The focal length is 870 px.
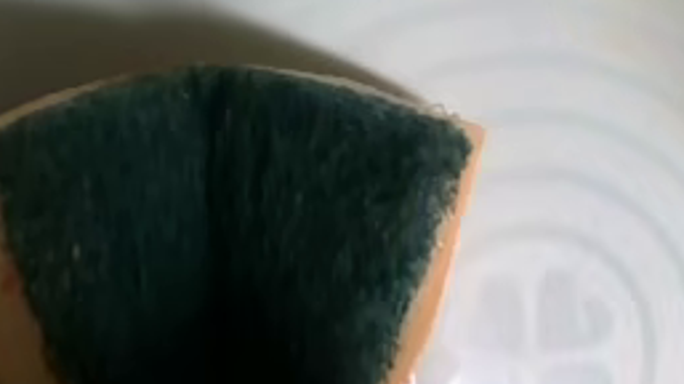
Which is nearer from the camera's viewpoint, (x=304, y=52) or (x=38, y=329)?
(x=38, y=329)

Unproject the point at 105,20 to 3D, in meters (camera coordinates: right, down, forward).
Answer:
(-0.028, -0.020, 0.098)

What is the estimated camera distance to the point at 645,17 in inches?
4.42

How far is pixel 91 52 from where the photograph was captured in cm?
9.7

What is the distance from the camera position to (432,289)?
3.56 inches

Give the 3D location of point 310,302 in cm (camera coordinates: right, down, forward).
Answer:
(-0.3, 1.0, 8.2)

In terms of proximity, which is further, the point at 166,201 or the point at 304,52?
the point at 304,52

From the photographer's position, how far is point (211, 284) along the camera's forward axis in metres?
0.081

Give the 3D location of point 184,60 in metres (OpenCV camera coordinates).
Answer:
(-0.019, -0.015, 0.100)

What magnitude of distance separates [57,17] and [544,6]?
5.8cm

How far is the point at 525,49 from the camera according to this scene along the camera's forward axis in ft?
0.357

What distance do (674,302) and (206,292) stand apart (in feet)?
0.209

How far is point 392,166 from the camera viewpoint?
88 millimetres

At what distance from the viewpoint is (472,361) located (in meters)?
0.107

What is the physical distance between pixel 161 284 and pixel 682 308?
6.9 centimetres

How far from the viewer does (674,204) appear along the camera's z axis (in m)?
0.114

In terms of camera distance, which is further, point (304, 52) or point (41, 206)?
point (304, 52)

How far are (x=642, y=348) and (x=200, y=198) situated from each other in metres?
0.062

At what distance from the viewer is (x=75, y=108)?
0.259 ft

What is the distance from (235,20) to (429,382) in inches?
1.93
